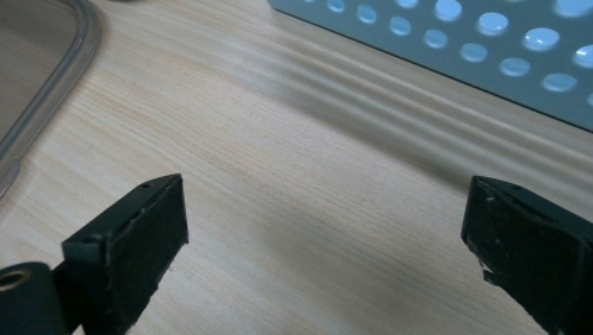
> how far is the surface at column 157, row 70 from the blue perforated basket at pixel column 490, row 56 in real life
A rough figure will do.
16 centimetres.
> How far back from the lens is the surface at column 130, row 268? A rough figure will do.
6 centimetres.
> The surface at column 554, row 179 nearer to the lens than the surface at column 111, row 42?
Yes.
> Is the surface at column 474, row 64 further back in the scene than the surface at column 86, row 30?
No.
